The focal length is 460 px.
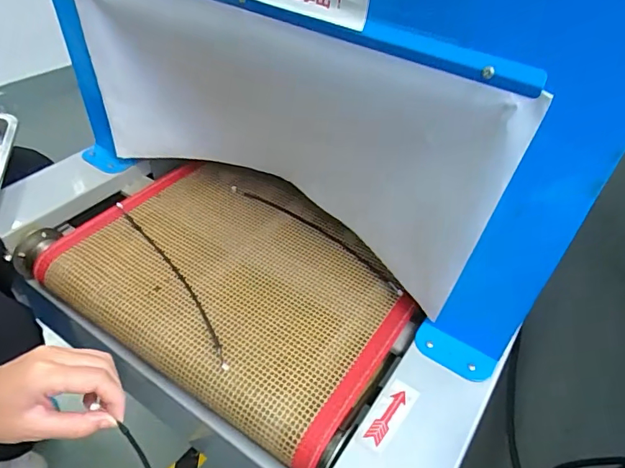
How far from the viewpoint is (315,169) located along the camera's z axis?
547mm

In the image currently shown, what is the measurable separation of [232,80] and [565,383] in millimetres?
1117

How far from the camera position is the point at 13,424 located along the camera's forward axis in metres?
0.313

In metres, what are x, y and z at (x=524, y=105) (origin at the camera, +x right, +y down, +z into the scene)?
(0.139, -0.084, 0.302)

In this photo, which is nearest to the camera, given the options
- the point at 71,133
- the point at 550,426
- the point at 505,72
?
the point at 505,72

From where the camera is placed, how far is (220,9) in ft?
1.359

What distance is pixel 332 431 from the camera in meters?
0.403

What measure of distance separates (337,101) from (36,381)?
325 mm

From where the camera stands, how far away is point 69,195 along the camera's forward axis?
611 mm

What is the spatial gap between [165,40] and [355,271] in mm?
321

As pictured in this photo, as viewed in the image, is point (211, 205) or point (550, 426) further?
point (550, 426)

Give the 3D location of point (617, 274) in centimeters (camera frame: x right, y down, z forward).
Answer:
(93.4, 12.3, 139.8)

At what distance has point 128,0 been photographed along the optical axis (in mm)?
473

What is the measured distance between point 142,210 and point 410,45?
0.417 meters

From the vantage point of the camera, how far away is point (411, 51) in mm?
323

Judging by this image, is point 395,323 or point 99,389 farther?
point 395,323

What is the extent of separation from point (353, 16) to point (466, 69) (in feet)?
0.300

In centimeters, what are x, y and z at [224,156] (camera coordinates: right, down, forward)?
(-11.3, -10.0, 59.6)

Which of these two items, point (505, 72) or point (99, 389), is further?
point (99, 389)

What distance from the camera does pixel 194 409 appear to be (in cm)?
47.7

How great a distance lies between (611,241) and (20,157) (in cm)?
156.0

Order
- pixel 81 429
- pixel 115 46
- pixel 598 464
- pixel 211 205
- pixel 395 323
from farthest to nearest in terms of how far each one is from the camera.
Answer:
pixel 598 464 > pixel 211 205 > pixel 115 46 > pixel 395 323 > pixel 81 429

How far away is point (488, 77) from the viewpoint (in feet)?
0.998
